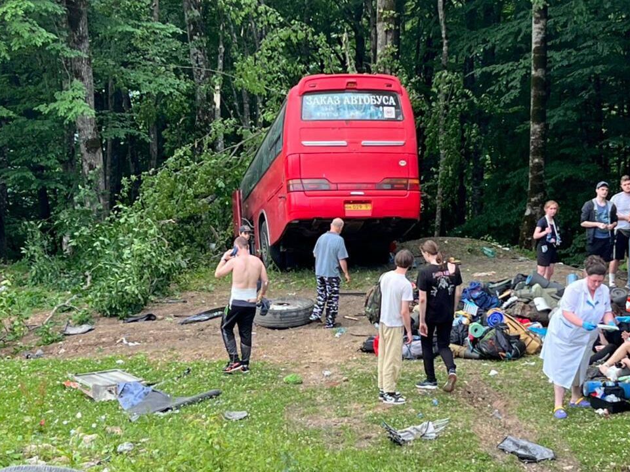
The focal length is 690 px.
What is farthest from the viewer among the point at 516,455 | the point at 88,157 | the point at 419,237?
the point at 419,237

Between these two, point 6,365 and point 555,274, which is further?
point 555,274

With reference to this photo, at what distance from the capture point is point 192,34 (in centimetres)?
2479

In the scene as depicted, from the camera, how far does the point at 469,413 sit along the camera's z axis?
678 centimetres

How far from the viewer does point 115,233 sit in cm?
1535

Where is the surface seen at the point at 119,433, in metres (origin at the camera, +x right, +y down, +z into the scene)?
(-1.79, 1.81, 6.28)

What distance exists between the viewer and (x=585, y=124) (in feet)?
76.0

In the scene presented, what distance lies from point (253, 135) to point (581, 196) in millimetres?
11067

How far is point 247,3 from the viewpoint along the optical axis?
71.2 ft

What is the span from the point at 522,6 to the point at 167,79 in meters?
12.1

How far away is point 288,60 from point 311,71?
3.24 feet

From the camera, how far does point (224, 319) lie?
8390mm

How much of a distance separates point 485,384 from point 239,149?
622 inches

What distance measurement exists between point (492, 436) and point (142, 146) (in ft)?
100

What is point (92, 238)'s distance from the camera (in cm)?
1604

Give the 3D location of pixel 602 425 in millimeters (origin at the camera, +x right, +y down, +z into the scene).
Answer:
(2603, 1724, 6326)

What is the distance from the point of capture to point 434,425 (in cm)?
629

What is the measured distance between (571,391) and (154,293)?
916 centimetres

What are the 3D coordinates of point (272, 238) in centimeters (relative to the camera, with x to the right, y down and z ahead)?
(-93, 6, 1519)

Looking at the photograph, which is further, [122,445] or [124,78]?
[124,78]

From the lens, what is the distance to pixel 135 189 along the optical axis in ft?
76.5

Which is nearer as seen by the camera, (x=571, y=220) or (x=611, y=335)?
(x=611, y=335)

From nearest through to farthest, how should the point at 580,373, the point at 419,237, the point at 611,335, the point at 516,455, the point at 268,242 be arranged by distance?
the point at 516,455 → the point at 580,373 → the point at 611,335 → the point at 268,242 → the point at 419,237
